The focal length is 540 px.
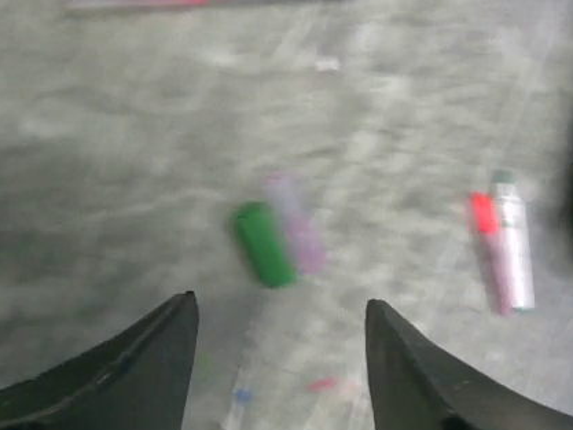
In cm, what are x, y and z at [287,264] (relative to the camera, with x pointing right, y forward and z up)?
(0.1, 18.6, -1.7)

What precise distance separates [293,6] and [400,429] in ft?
0.46

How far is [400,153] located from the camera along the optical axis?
0.24 m

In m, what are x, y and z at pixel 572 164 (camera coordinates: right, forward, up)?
(0.218, 0.405, 0.039)

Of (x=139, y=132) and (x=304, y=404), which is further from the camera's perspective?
(x=304, y=404)

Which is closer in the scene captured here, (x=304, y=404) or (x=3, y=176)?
(x=3, y=176)

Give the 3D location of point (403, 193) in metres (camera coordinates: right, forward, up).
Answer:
(0.054, 0.247, 0.010)

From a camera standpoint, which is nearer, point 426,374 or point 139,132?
point 426,374

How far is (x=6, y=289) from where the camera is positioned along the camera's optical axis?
13.1 cm

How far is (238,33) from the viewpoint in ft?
0.55

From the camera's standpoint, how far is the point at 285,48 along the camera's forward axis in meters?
0.18

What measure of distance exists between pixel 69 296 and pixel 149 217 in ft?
0.10

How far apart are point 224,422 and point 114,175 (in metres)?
0.10

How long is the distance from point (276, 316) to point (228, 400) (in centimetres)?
3.5

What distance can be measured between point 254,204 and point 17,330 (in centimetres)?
8.0

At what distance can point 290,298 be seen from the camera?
20.5cm

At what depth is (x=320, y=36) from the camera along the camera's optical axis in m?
0.19

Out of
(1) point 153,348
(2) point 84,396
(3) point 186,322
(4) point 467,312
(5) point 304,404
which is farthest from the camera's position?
(4) point 467,312

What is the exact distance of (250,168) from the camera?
18.0cm

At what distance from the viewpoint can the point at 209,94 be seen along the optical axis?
0.16 meters

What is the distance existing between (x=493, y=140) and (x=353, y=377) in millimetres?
157

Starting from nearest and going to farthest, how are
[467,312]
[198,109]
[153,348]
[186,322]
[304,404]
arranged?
[153,348]
[186,322]
[198,109]
[304,404]
[467,312]

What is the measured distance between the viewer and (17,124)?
0.13 m
